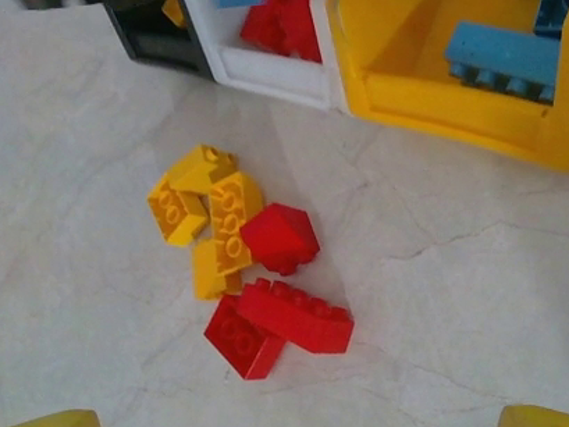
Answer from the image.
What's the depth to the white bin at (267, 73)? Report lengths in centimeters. Around 33.7 cm.
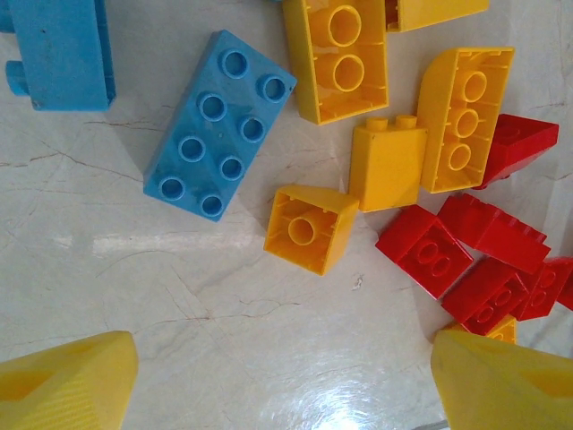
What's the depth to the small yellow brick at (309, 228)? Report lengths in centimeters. Around 16.1 cm.
